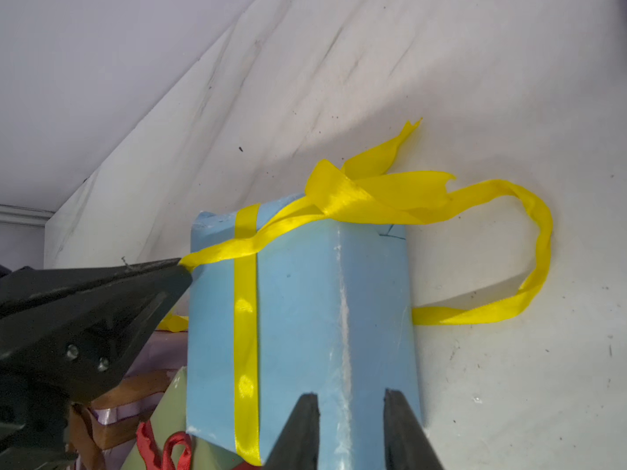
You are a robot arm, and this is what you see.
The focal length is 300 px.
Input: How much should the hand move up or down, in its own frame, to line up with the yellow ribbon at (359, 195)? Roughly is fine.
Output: Go 4cm up.
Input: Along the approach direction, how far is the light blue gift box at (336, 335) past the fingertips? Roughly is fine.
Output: Close to 4cm.
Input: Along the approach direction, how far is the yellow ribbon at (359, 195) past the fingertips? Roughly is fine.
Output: Close to 7cm.
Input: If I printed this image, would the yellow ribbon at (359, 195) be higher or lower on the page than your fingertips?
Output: In the image, the yellow ribbon at (359, 195) appears higher than the fingertips.
